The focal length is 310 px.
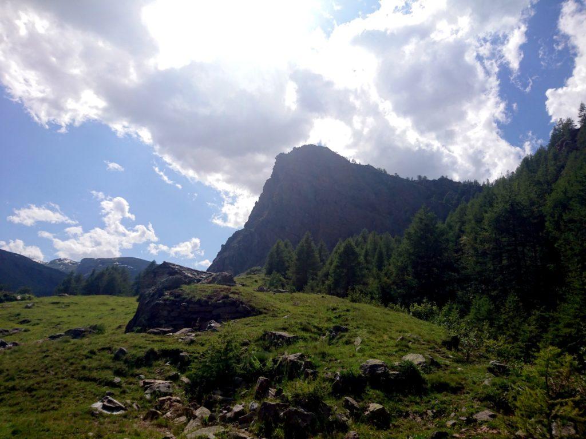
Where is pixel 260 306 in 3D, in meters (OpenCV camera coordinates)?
(-3.34, 8.79, 31.09)

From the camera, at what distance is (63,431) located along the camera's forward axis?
12.0 meters

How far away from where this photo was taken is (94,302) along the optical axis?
6200 centimetres

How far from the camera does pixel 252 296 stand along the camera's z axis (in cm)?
3372

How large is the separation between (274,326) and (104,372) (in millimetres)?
11363

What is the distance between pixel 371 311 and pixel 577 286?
1627cm

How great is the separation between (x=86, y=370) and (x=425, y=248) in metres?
49.2

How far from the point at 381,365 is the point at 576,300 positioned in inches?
750

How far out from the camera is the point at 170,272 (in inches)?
2421

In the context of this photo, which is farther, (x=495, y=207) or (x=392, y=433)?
(x=495, y=207)

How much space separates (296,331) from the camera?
22797 millimetres

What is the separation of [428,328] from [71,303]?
208ft

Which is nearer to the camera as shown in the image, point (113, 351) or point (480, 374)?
point (480, 374)

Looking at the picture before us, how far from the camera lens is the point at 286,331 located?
22.9 meters

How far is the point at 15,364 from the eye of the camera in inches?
716

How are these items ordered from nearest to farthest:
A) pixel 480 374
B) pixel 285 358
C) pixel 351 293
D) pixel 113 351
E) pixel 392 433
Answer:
pixel 392 433 → pixel 480 374 → pixel 285 358 → pixel 113 351 → pixel 351 293

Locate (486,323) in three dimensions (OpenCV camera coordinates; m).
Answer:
(14.68, 7.94, 23.30)

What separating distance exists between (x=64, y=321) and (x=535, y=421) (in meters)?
52.9

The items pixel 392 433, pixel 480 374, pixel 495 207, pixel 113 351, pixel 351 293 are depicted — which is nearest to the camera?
pixel 392 433

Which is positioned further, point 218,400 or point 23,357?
point 23,357

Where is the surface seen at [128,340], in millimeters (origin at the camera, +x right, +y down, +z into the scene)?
(-11959, 8839, 22281)

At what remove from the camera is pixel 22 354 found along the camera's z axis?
794 inches

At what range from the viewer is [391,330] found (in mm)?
22734
